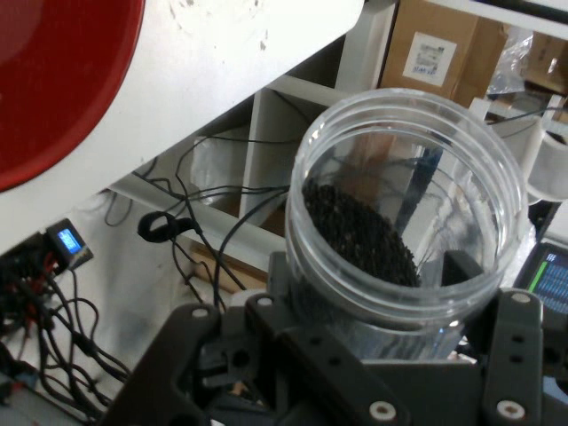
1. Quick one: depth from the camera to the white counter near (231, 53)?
It's about 17.6 inches away.
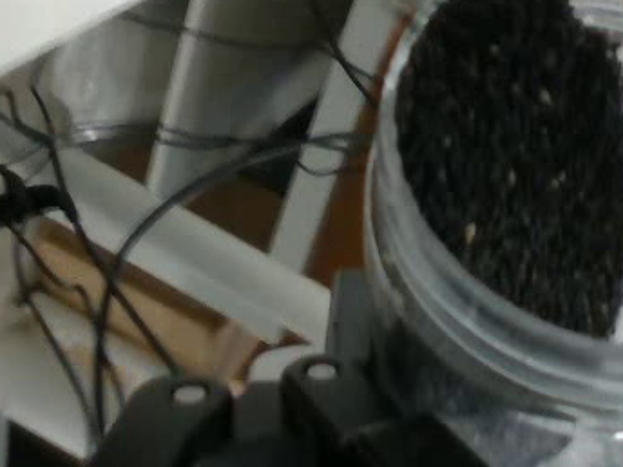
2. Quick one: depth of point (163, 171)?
It's about 60.0 inches away.
